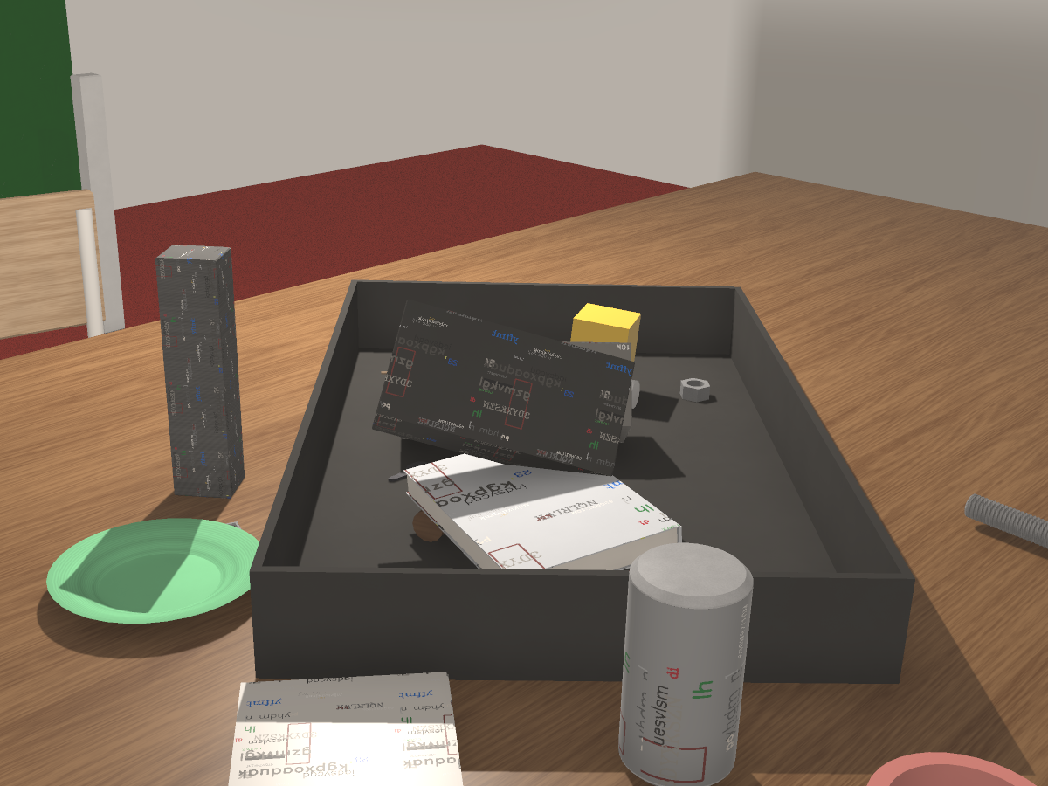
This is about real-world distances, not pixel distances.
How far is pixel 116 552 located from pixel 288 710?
24.9 cm

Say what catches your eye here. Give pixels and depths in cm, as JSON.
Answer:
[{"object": "plate", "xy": [154, 570], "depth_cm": 91.3}, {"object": "book", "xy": [538, 515], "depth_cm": 89.7}]

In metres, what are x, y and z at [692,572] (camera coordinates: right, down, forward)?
(0.090, 0.095, 0.691)

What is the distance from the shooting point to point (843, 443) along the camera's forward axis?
3.813 feet

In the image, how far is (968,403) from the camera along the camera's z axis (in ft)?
4.136

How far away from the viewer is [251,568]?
2.550ft

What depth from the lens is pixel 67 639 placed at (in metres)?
0.837

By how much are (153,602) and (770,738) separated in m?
0.414

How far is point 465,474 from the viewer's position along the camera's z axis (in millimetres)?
962

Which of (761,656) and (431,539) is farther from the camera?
(431,539)

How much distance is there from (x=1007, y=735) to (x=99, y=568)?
1.977ft

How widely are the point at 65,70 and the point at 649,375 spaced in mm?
4834

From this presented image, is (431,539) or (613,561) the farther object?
(431,539)

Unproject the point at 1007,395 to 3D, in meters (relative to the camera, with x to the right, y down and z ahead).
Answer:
(0.476, 0.002, 1.283)

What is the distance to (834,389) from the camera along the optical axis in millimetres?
1284

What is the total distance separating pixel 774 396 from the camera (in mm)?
1149

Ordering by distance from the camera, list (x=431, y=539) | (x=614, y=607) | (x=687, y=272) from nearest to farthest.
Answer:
(x=614, y=607)
(x=431, y=539)
(x=687, y=272)

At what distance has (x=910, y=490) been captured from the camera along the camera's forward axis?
1075 mm
